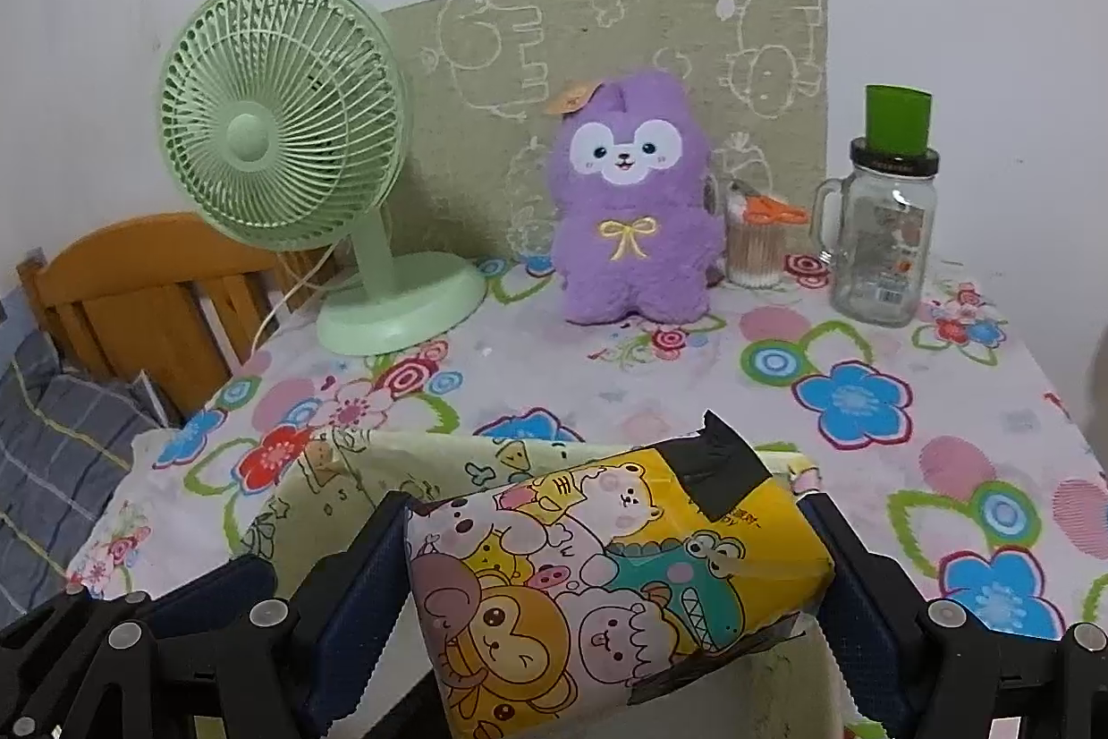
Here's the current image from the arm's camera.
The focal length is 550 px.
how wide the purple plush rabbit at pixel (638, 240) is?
around 12.1cm
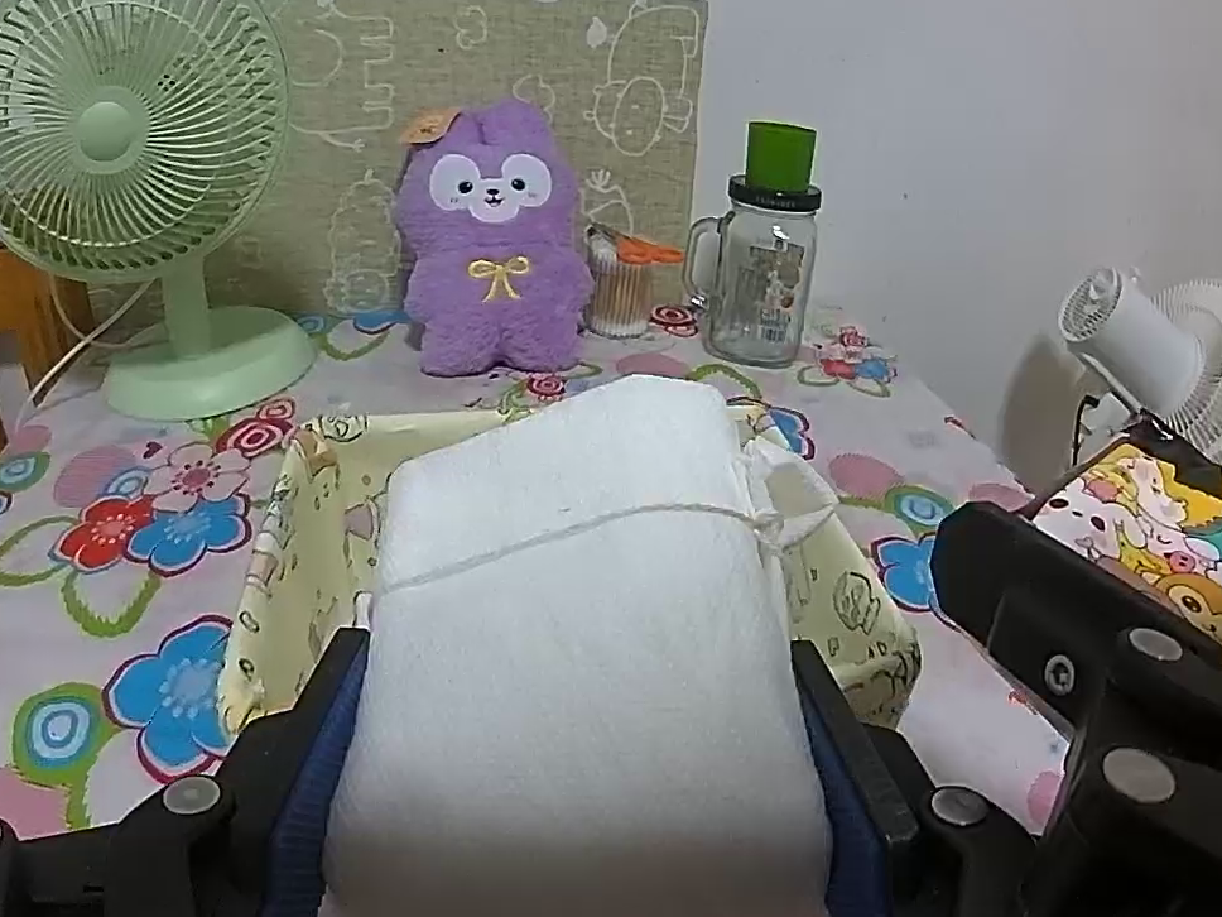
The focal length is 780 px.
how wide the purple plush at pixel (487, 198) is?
around 12.4cm
